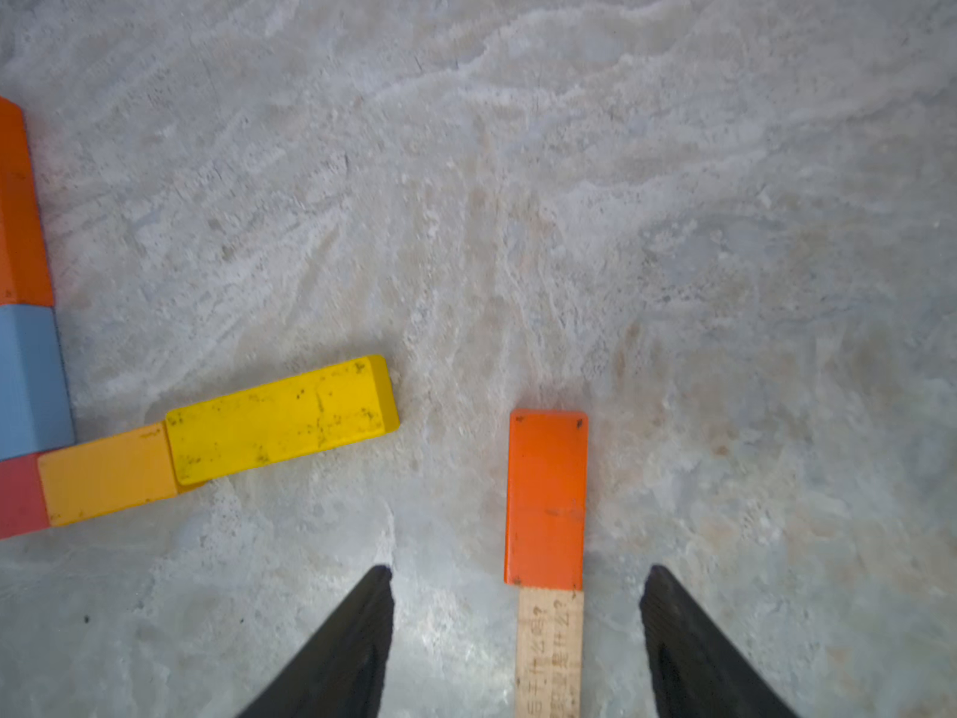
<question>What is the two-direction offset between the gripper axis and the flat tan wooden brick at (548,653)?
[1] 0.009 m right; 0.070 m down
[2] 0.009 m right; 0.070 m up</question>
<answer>1</answer>
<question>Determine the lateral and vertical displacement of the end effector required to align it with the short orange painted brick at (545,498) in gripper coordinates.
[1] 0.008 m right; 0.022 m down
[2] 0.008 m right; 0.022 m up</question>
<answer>1</answer>
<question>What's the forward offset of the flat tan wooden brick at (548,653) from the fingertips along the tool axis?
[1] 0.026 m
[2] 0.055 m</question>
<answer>1</answer>
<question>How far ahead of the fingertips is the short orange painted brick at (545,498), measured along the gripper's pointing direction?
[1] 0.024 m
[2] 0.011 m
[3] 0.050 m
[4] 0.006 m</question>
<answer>3</answer>
